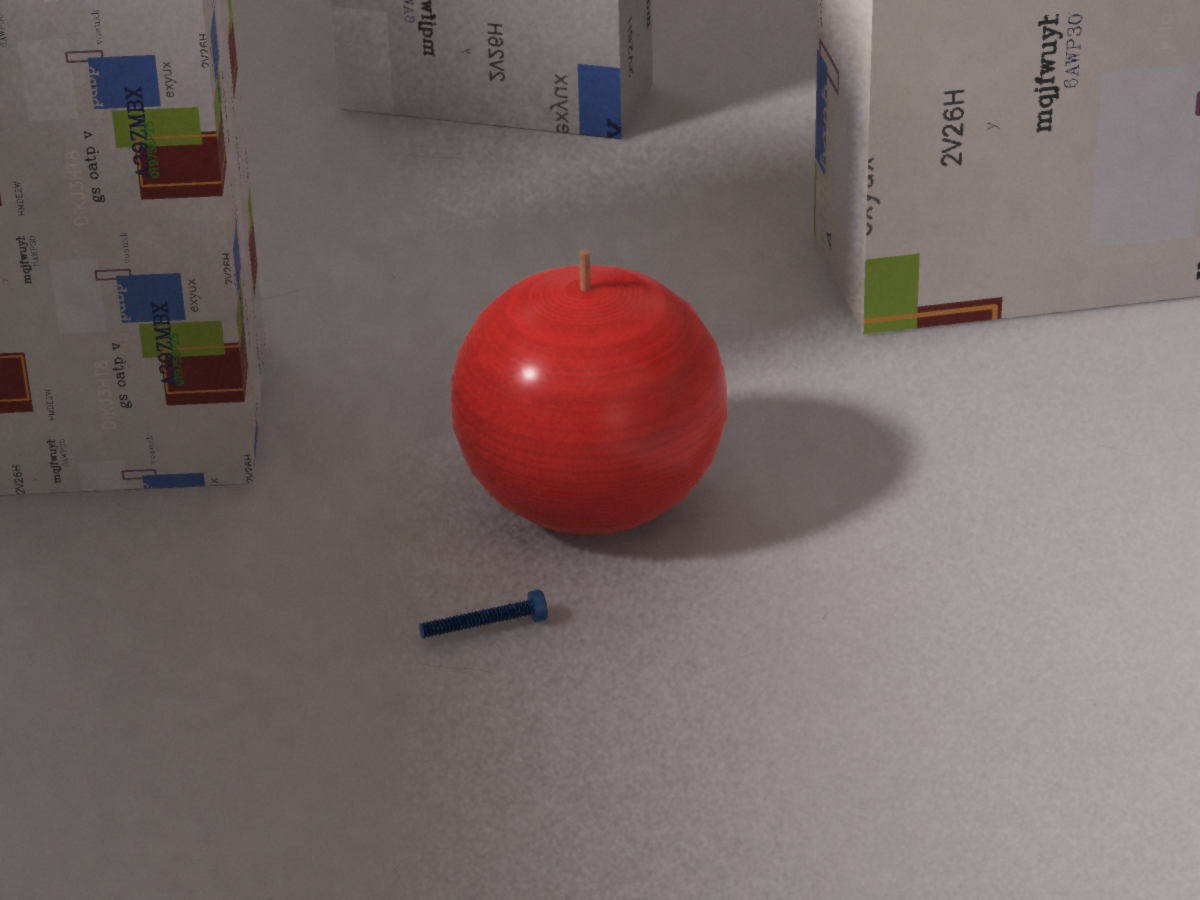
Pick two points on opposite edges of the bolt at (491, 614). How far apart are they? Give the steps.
Actual size ≈ 3.1 cm
Edges: (419, 629), (546, 603)
Size in the image = sqrt((546 - 419)^2 + (629 - 603)^2) = 130 px
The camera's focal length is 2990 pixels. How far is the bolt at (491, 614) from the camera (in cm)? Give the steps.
Depth = focal length * actual size / size in the image = 2990 * 3.1 / 130 = 71.3 cm
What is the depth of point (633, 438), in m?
0.71
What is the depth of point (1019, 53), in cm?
78.5
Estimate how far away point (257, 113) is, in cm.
94.6
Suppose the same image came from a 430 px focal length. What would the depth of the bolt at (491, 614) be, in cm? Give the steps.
Depth = focal length * actual size / size in the image = 430 * 3.1 / 130 = 10.3 cm
